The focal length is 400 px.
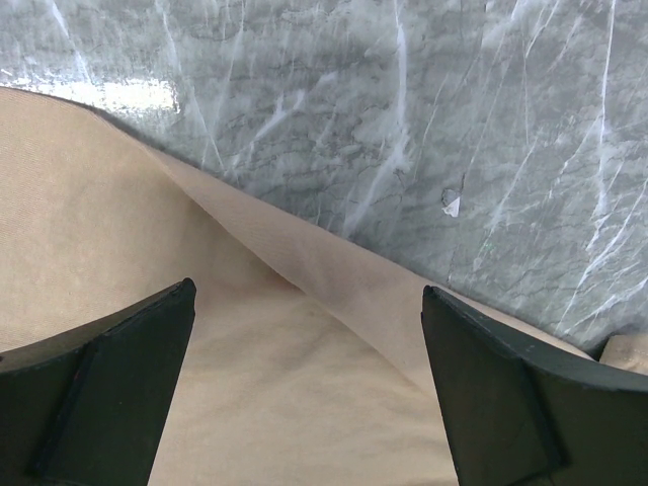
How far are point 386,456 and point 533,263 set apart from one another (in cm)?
14.3

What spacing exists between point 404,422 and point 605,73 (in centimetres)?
21.5

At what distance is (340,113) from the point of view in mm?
168

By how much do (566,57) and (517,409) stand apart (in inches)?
7.09

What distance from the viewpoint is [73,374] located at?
0.078 metres

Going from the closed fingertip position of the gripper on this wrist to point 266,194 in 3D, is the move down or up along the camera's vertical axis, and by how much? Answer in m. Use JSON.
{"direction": "up", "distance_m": 0.040}

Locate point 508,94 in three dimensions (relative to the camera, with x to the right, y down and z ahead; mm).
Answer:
(87, -71, 184)

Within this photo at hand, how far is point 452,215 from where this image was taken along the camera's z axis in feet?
0.648

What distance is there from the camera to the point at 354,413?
222 mm

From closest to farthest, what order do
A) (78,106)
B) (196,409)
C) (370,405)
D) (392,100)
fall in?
(78,106), (392,100), (196,409), (370,405)

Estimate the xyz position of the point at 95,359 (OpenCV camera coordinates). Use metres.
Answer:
(-0.049, 0.025, 0.085)

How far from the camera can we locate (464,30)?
16.9cm

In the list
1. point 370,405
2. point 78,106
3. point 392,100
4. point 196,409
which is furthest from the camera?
point 370,405

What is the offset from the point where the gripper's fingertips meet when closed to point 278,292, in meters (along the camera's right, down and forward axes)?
(-0.014, 0.004, 0.034)

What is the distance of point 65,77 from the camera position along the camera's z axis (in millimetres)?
140

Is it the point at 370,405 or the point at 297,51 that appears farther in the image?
the point at 370,405

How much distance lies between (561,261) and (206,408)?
0.210 metres

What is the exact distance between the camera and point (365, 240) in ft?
0.624

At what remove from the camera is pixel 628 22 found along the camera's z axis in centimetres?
18.7

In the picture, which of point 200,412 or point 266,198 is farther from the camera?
point 200,412

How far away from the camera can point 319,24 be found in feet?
0.508

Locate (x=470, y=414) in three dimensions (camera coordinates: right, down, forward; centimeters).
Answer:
(3.8, 4.3, 10.0)

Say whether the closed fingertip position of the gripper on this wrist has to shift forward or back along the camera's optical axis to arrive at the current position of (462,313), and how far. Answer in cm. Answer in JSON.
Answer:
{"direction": "back", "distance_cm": 3.8}

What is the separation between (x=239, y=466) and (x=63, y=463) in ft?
0.517

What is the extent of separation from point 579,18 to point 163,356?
0.225 meters

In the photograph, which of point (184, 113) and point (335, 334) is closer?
point (184, 113)

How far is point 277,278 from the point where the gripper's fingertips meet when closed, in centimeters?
3.6
